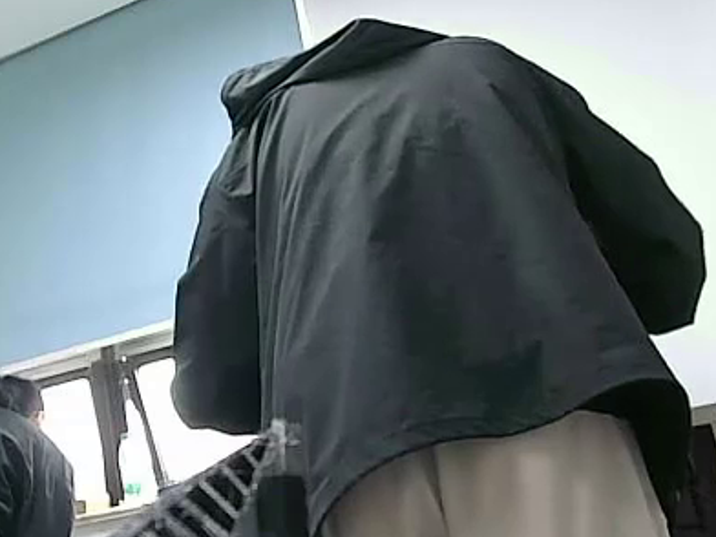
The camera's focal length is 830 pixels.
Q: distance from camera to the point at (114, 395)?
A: 2.56 m
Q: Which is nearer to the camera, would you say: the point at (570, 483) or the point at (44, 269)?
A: the point at (570, 483)
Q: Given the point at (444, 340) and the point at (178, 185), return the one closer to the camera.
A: the point at (444, 340)
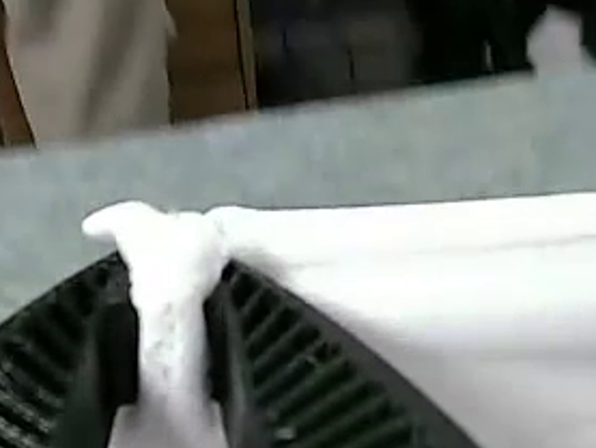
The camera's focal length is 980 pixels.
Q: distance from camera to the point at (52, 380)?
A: 0.10 m
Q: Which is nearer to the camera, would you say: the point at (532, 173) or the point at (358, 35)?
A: the point at (532, 173)
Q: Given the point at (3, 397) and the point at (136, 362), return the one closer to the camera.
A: the point at (3, 397)
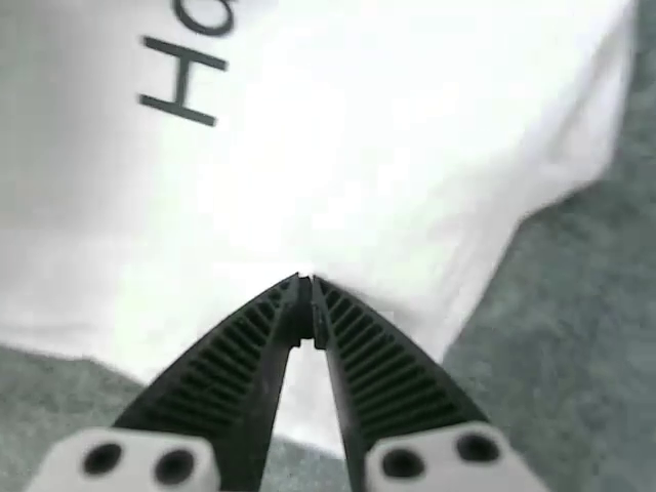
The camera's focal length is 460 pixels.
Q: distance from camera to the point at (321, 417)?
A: 0.18 m
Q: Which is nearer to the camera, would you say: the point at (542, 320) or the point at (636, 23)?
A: the point at (636, 23)
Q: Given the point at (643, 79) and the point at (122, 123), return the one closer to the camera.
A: the point at (643, 79)
